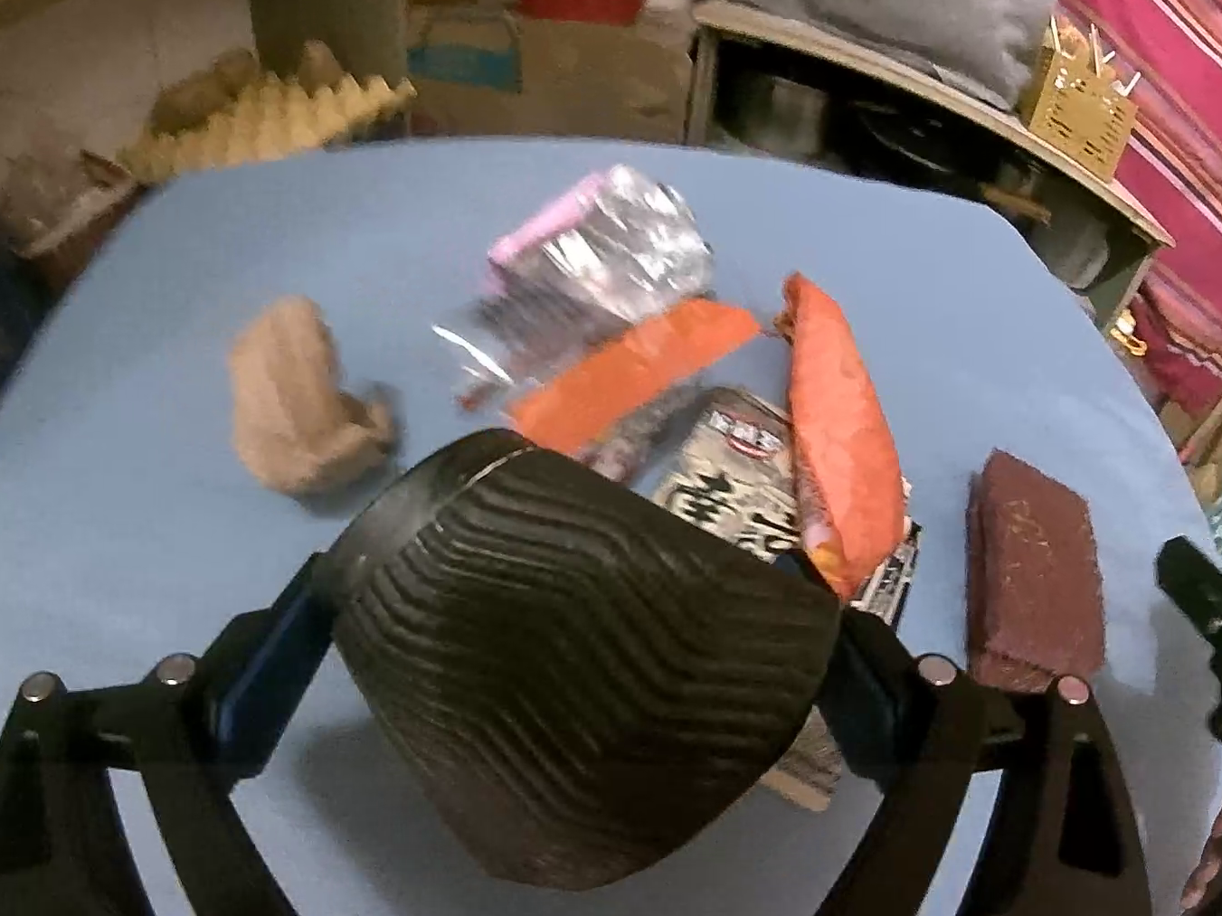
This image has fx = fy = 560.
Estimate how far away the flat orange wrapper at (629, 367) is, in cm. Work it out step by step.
Physical span ≈ 2.0 cm
Edge pixels: (612, 340), (652, 402)
Span in the image = √((652 − 612)² + (402 − 340)²) = 74 px
Distance = focal length × physical span ÷ span in the image = 560 × 2.0 ÷ 74 = 15.1 cm
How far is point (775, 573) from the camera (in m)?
0.081
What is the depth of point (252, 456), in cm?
14.7
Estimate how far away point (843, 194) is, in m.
0.334
